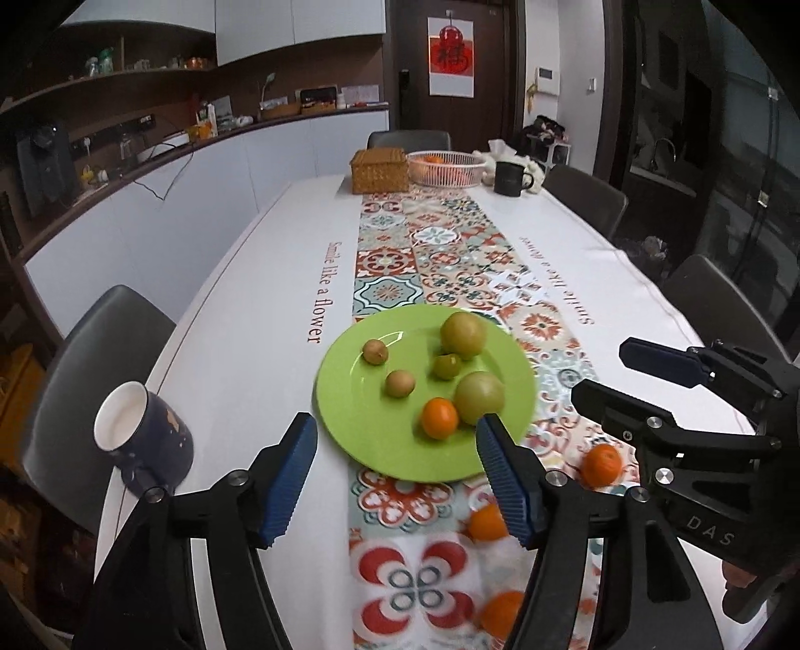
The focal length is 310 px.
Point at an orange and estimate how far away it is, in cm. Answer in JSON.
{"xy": [439, 417], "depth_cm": 24.9}
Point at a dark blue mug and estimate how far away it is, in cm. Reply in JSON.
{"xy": [142, 440], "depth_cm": 18.1}
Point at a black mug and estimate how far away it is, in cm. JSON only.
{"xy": [510, 178], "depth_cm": 73.1}
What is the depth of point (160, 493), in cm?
6.2
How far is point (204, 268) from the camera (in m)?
1.15
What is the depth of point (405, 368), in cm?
32.4
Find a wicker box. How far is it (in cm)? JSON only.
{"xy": [379, 171], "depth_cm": 73.4}
